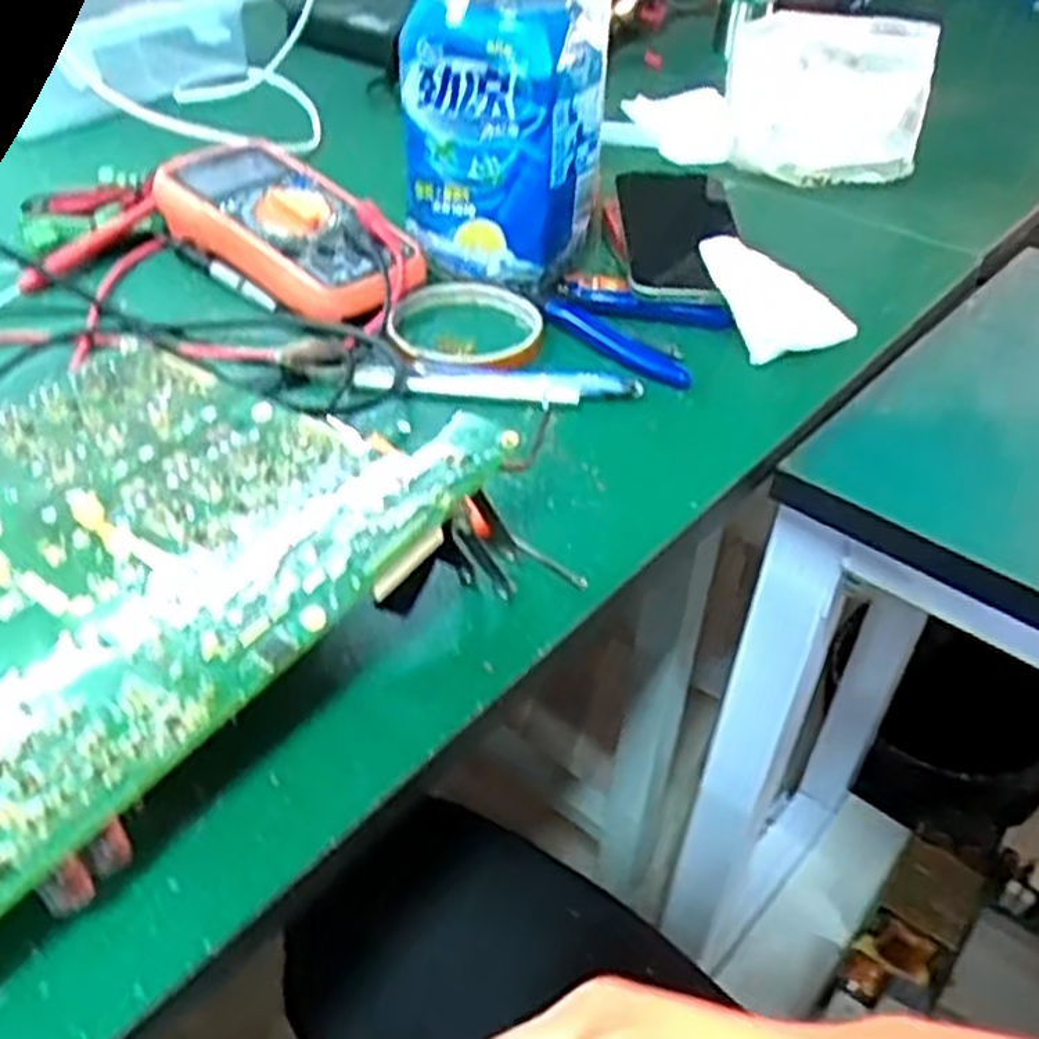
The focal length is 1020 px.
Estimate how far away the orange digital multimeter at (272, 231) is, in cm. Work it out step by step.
Endpoints: (161, 164), (383, 305)
Real size ~ 15.1 cm
Apparent size = sqrt((383 - 161)**2 + (305 - 164)**2) = 263 px
Distance from the camera = focal length * real size / apparent size = 1020 * 15.1 / 263 = 58.6 cm
